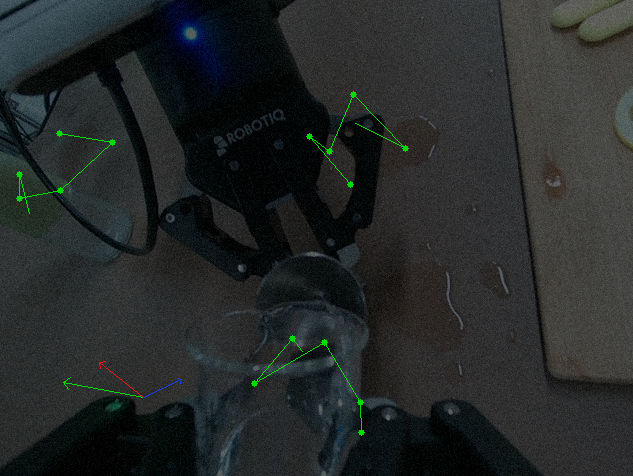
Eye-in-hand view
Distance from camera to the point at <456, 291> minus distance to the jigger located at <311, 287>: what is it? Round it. 8 centimetres.
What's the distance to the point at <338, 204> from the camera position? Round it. 34 centimetres.
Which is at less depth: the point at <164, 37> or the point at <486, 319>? The point at <164, 37>.
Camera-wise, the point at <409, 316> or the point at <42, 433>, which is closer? The point at <409, 316>.
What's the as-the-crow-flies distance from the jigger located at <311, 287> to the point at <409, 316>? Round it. 11 centimetres.
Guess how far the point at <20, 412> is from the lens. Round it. 45 centimetres.
